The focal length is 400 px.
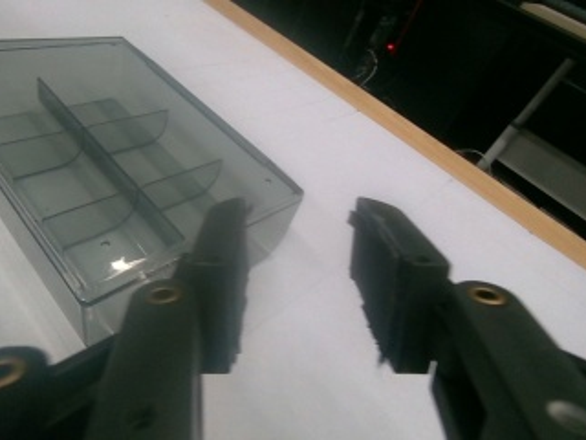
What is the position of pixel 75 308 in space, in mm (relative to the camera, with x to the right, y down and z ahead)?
(-80, 33, 141)

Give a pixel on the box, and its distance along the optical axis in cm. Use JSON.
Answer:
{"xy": [92, 156], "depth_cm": 23.1}

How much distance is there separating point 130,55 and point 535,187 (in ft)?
5.358

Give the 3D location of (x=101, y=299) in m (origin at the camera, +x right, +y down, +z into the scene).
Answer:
(-0.068, 0.028, 0.137)

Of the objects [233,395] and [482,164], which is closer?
[233,395]

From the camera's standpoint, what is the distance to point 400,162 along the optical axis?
375 mm

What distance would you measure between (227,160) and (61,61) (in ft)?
0.427

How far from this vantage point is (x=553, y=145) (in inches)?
57.04

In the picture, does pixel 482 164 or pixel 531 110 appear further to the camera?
pixel 482 164

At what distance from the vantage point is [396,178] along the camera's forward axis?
0.351 meters

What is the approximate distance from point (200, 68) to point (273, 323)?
0.279 meters

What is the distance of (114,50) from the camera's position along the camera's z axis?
270 millimetres

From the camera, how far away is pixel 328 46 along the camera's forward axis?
5.284ft

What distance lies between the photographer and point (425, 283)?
0.249 feet

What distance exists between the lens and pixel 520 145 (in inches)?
59.45

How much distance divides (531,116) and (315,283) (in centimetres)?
152.5

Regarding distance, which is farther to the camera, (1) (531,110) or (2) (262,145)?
(1) (531,110)

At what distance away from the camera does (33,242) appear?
0.481 feet
